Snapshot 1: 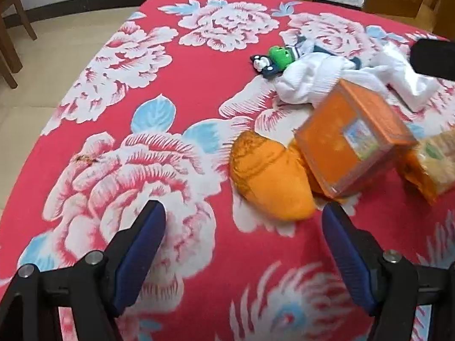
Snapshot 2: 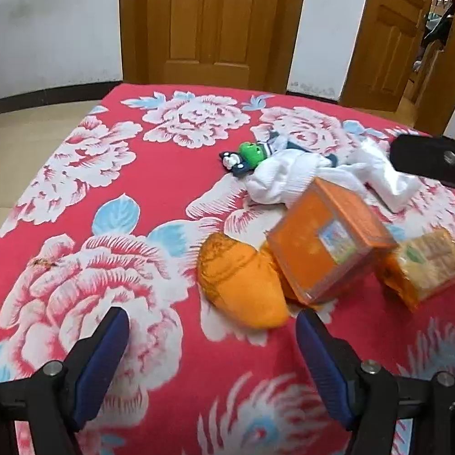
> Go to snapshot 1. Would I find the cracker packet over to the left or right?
right
